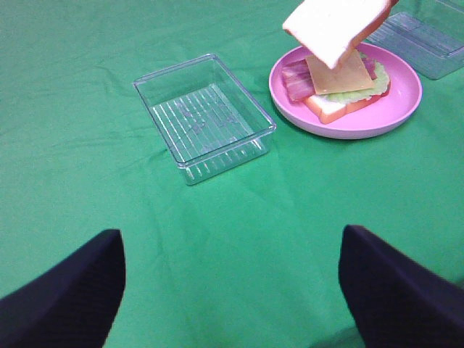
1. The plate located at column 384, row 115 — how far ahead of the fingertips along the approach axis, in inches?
15.1 inches
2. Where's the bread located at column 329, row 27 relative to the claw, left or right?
right
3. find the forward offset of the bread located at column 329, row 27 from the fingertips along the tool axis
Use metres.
0.335 metres
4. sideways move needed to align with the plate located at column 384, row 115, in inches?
right by 8.7 inches
